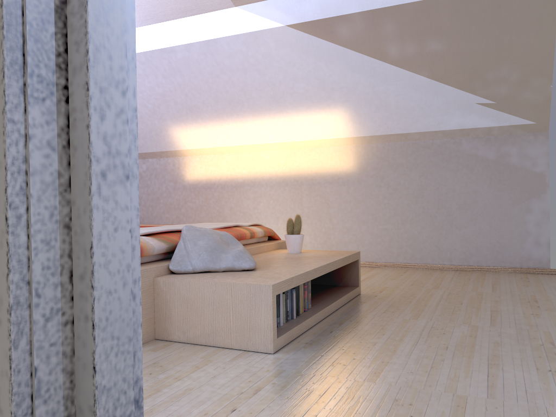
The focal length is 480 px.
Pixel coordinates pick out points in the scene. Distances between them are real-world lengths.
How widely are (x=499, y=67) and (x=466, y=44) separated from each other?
0.33 m

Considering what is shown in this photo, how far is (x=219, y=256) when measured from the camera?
8.38ft

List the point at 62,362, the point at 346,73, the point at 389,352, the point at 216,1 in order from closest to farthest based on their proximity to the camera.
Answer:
the point at 62,362 < the point at 389,352 < the point at 216,1 < the point at 346,73

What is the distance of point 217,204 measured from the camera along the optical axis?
18.3 ft

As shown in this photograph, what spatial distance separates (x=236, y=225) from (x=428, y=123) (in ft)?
6.97

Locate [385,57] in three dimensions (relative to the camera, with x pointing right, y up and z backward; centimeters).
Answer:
(92, 130, -413)

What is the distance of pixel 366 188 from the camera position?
4853 millimetres

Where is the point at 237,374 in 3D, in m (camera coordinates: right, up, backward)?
(-0.16, -0.64, -1.87)

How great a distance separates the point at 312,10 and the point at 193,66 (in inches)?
54.7

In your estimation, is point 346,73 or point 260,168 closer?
point 346,73

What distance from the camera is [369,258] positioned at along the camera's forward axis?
15.9 ft

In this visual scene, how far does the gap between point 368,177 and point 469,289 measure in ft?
5.39

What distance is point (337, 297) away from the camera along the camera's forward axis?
306 centimetres

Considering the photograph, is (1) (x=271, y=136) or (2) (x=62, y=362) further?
(1) (x=271, y=136)

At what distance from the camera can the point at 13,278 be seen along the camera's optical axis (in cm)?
55

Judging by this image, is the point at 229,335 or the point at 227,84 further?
the point at 227,84

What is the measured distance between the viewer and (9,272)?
1.78ft

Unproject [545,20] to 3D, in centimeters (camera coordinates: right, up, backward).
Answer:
(198, 139, -356)

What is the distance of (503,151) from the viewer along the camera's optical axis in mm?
4330

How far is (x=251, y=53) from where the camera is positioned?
4.49 m

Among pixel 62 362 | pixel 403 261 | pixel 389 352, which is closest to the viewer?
pixel 62 362

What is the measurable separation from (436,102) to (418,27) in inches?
28.4

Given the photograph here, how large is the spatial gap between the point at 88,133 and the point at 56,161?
53 millimetres
